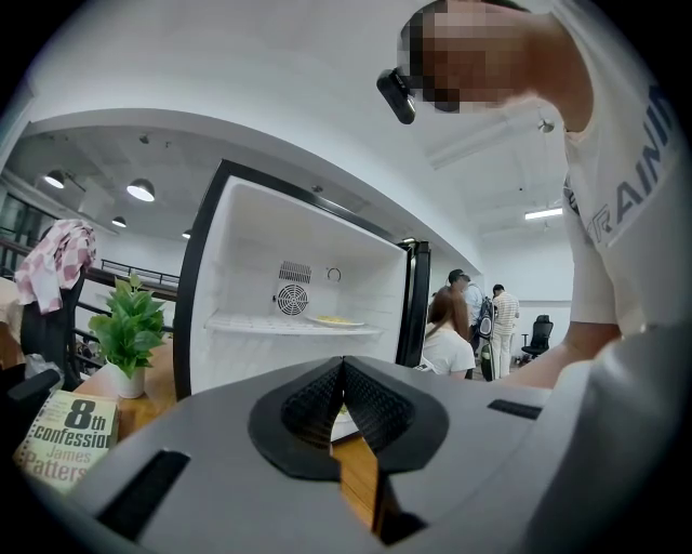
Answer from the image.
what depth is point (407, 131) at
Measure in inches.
71.2 in.
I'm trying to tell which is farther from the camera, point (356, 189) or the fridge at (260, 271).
Point (356, 189).
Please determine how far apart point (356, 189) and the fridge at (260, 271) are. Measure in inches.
56.6 in.
